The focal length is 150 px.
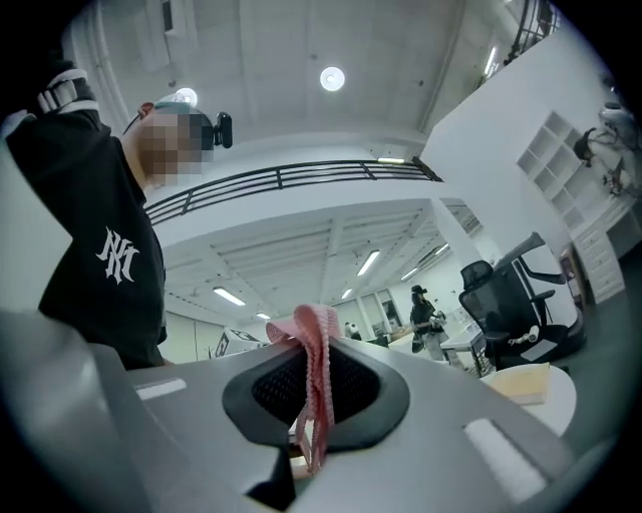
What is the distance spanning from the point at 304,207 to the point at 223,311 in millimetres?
4259

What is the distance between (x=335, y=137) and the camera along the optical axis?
125.31 inches

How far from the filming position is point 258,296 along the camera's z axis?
386.9 cm

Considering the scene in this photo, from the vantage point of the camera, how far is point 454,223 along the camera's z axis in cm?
180.1

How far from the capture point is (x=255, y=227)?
1.70 meters

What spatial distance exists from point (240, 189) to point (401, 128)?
477.9 cm

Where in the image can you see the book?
[522,382]

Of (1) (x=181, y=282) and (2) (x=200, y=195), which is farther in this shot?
(1) (x=181, y=282)

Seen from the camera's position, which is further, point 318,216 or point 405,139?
point 405,139

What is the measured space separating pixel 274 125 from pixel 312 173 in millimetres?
1772

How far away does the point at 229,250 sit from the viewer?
217.5 cm

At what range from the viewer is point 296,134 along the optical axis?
2913 millimetres

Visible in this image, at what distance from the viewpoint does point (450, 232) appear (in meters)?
1.83

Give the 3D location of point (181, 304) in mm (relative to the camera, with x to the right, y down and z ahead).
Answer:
(-3522, 1121, 2958)

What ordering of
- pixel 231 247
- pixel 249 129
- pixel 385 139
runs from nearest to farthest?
pixel 231 247
pixel 249 129
pixel 385 139

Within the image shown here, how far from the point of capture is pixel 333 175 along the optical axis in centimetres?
234.2

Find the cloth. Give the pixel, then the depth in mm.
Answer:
(313, 377), 85 mm

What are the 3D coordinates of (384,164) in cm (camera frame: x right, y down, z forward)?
(134.1, -197.1, 267.6)

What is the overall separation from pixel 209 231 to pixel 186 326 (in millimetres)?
3529
